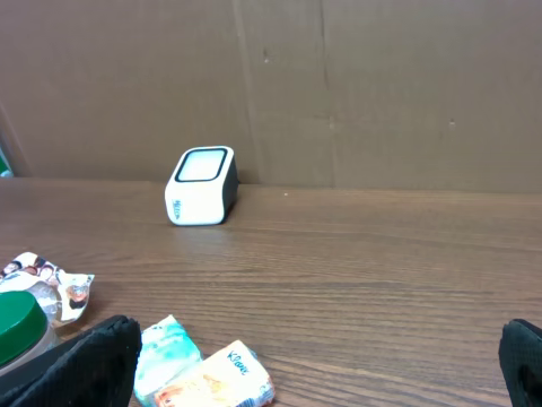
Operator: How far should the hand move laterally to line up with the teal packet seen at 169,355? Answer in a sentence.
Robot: The left/right displacement of the teal packet seen at 169,355 relative to the tool tip is 12.6 centimetres left.
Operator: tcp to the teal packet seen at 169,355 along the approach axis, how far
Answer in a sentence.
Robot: The approach depth from the fingertips to the teal packet seen at 169,355 is about 14.1 centimetres.
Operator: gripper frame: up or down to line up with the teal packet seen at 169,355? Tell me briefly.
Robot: It's down in the gripper's frame.
